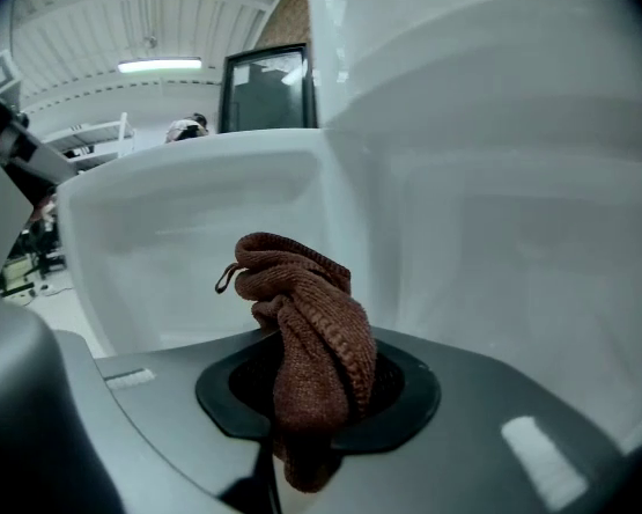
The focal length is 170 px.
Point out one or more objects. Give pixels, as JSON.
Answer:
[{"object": "white wall", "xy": [503, 235]}]

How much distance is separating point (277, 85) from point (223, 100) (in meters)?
0.22

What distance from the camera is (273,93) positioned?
48.5cm

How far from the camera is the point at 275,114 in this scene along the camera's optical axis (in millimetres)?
511

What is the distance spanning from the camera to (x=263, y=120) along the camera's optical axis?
1.704 ft

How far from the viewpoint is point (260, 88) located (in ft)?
1.56

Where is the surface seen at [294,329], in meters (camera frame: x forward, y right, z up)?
(0.077, -0.012, -0.033)

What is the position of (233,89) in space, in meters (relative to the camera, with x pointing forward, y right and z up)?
(0.471, -0.361, 0.665)

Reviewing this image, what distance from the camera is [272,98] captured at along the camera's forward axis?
1.615 feet

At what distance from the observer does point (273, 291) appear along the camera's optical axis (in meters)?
0.09

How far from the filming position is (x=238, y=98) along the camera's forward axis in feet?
1.59

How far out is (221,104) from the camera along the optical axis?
46.8 cm
